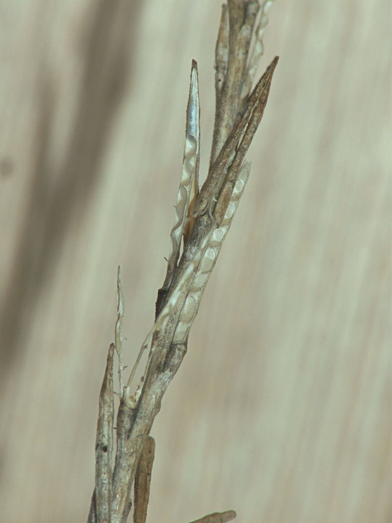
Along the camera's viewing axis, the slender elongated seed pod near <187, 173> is 3.1 cm out.
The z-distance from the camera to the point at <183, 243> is 3.1 cm.
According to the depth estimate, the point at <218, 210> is 3.1 cm from the camera.
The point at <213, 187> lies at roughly 3.1 cm from the camera.
